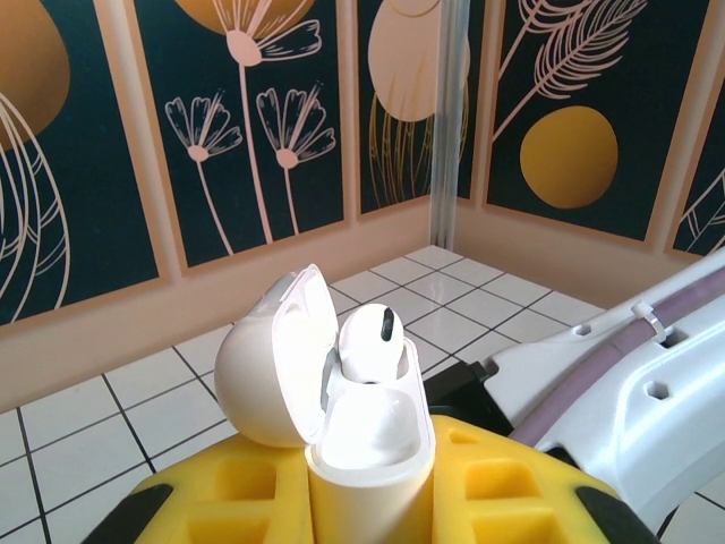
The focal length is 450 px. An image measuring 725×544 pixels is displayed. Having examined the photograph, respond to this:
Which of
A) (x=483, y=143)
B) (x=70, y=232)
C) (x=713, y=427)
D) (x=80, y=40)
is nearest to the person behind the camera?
(x=713, y=427)

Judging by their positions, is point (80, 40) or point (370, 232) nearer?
point (80, 40)

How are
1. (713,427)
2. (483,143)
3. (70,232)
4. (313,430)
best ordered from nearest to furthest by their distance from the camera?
(313,430)
(713,427)
(70,232)
(483,143)

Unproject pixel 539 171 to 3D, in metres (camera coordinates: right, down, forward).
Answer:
(0.339, -0.194, 0.843)

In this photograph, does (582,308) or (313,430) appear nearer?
(313,430)

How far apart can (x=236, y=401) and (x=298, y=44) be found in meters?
0.72

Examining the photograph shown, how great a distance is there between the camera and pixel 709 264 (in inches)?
6.33

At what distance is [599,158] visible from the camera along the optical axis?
0.76 m

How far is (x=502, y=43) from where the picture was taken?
0.82m

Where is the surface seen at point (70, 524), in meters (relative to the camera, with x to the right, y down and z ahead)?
(-0.278, 0.240, 0.426)

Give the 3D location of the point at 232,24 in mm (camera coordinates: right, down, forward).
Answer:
(-175, -343, 609)

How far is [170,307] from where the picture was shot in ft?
2.22

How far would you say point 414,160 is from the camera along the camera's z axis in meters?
0.94

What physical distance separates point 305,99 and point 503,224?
47.9cm

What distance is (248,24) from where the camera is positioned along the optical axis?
2.044 ft

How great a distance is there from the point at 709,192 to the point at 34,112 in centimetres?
90.0

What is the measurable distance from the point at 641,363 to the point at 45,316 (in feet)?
2.14

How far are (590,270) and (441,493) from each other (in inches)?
34.05

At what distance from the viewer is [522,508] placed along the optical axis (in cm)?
6.1

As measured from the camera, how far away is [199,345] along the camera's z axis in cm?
68.9

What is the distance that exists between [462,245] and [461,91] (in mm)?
331

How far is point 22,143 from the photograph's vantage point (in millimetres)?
498

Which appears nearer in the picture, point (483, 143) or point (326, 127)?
point (326, 127)
